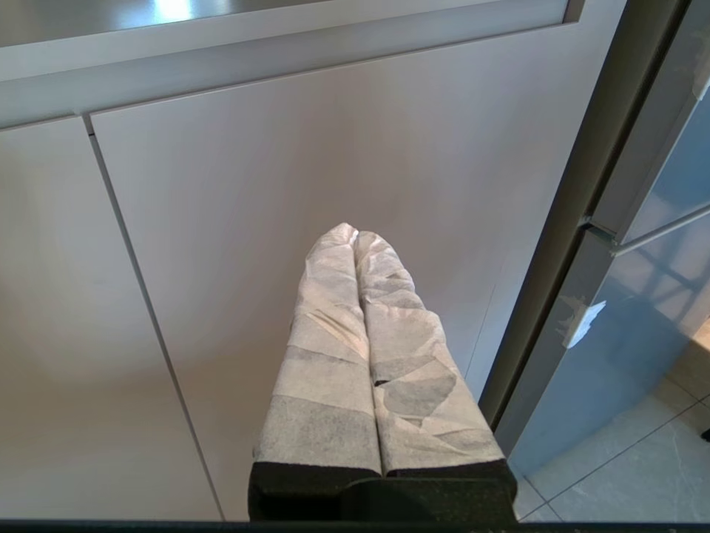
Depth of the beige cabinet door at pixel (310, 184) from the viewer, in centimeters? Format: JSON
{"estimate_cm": 44.8}
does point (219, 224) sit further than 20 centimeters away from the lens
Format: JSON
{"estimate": true}
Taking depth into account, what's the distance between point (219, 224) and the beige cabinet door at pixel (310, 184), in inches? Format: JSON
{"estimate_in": 3.6}
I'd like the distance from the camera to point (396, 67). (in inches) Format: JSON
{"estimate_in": 16.6}
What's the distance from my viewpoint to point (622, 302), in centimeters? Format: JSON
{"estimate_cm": 80.5}
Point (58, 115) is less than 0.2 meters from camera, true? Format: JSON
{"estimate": false}
